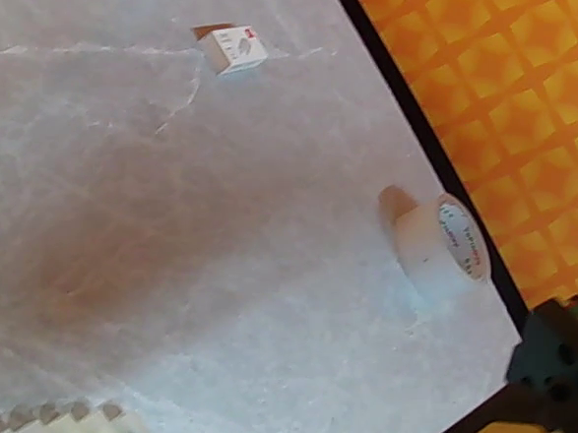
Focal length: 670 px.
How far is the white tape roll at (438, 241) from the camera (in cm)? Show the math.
Physical size ≈ 8.5 cm
Edge pixels: (421, 205), (461, 293)
Size in the image = √((461 - 421)² + (293 - 205)²) = 97 px
Depth = focal length · physical size / size in the image = 670 · 8.5 / 97 = 58.7 cm
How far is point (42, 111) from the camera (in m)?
0.337
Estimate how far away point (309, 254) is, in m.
0.468
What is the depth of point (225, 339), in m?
0.368
